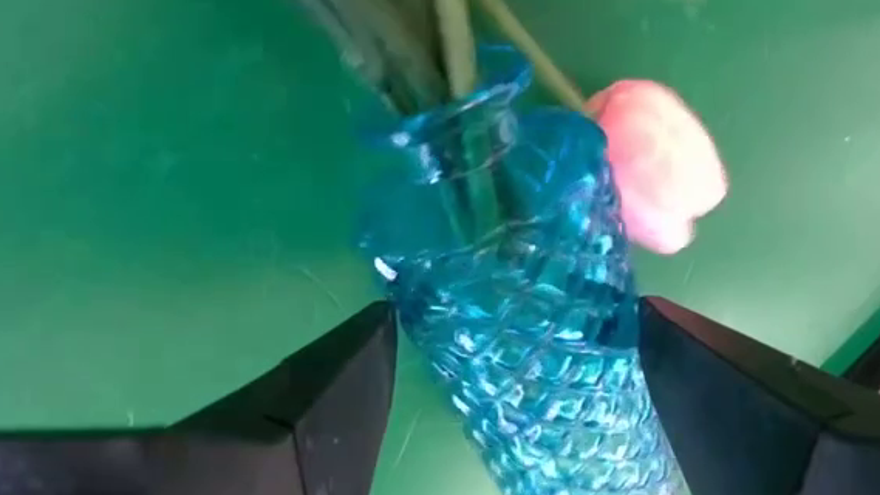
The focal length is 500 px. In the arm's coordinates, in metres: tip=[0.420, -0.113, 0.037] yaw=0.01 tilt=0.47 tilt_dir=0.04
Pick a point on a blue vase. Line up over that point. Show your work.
Blue vase: pixel (494, 243)
Where the gripper would land: (504, 322)
Gap right in the image ≈ -0.006 m
Gap up in the image ≈ 0.020 m
Image right, in the arm's axes = (cos(yaw), sin(yaw)) = (cos(0.01), sin(0.01)) = (1.000, 0.010)
Image up, in the arm's axes = (-sin(yaw), cos(yaw)) = (-0.010, 1.000)
Move = gap right × image right + gap up × image up = -0.006 × (1.000, 0.010) + 0.020 × (-0.010, 1.000) = (-0.006, 0.020) m
New position = tip + move = (0.420, -0.113) + (-0.006, 0.020) = (0.414, -0.093) m
Distance to move = √((-0.006)² + 0.020²) = 0.021 m
Already lined up (within 0.02 m)? 0.021 ≥ 0.02, so no
